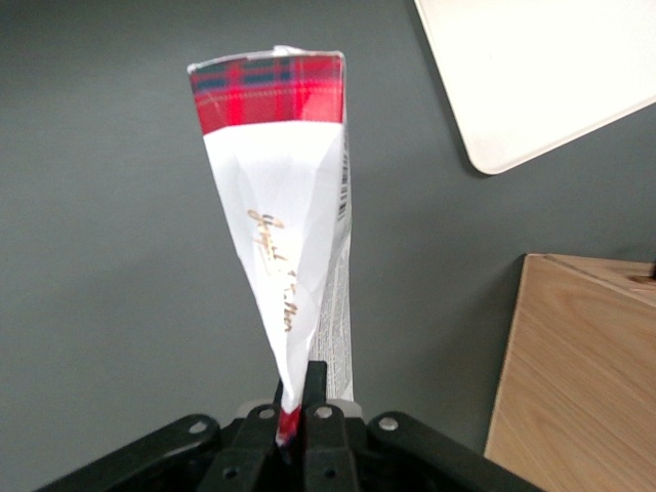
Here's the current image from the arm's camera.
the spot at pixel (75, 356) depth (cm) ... 52.5
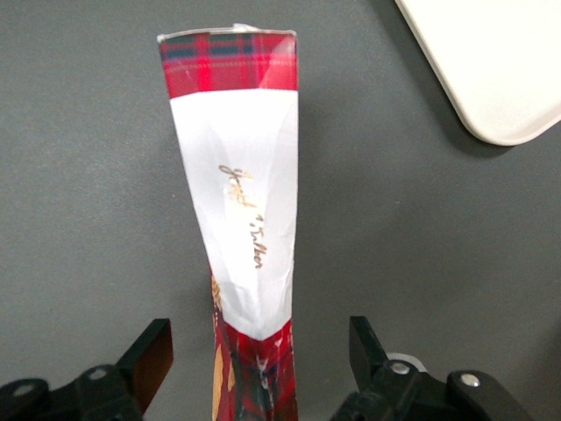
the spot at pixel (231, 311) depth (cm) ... 10.5
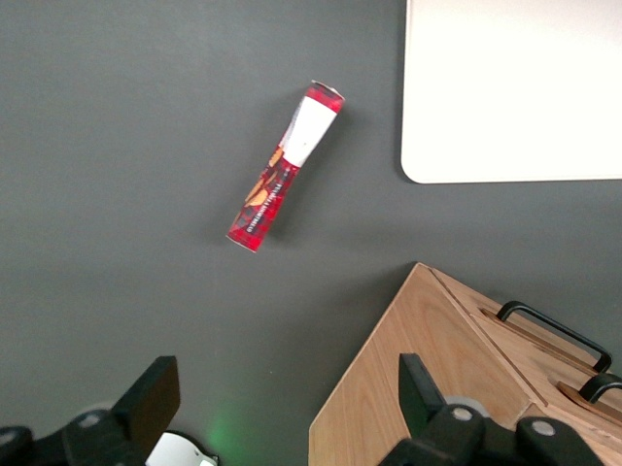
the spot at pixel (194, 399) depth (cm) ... 64.9
